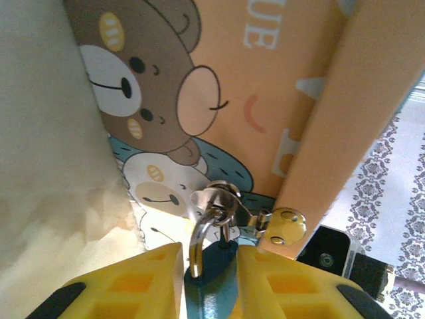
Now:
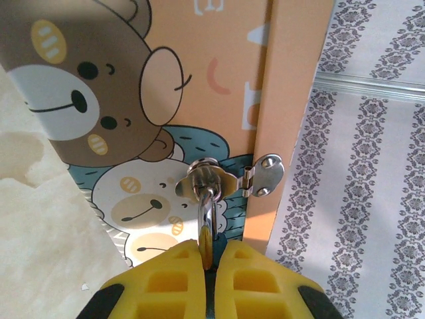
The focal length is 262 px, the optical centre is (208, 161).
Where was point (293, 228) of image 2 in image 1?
hidden
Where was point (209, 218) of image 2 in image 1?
moved
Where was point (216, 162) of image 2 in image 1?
moved
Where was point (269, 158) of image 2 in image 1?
moved
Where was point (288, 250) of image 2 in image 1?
hidden
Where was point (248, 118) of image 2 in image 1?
moved
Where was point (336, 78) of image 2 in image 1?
hidden
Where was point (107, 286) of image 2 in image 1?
on the gripper
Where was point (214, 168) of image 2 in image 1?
moved
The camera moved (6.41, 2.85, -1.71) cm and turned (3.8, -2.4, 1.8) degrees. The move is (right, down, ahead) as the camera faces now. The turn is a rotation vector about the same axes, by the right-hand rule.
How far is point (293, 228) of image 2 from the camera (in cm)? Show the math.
Match in image 1: hidden, so can't triangulate
Depth: about 70.1 cm
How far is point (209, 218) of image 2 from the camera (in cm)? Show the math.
Match in image 1: it moved, so can't triangulate
Depth: about 8.2 cm
